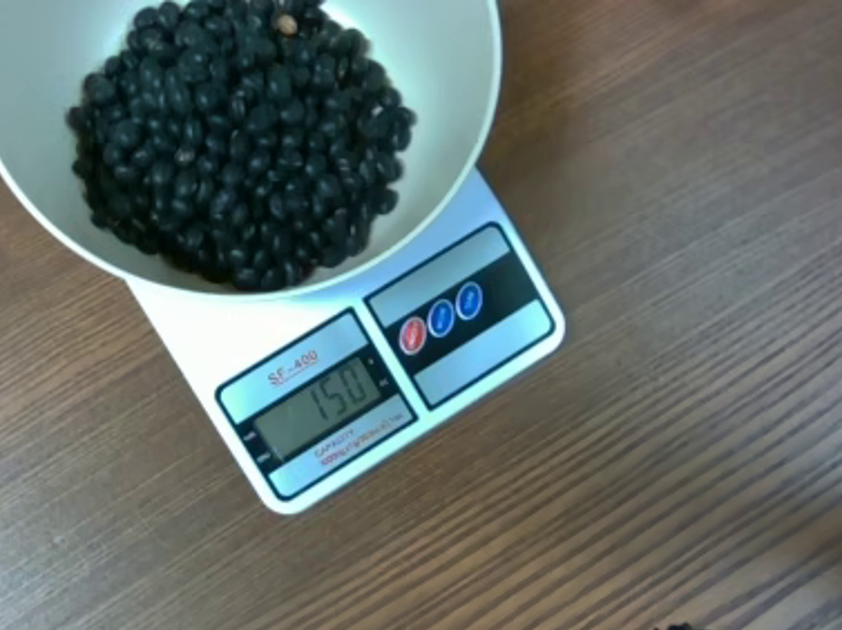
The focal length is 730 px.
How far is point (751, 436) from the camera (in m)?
0.337
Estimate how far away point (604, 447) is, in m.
0.331
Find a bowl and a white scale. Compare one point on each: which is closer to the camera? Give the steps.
Bowl: pixel (39, 43), depth: about 25.2 cm
White scale: pixel (331, 371), depth: about 30.3 cm
Depths: 25.2 < 30.3
Closer to the camera: bowl
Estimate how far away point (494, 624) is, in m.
0.322
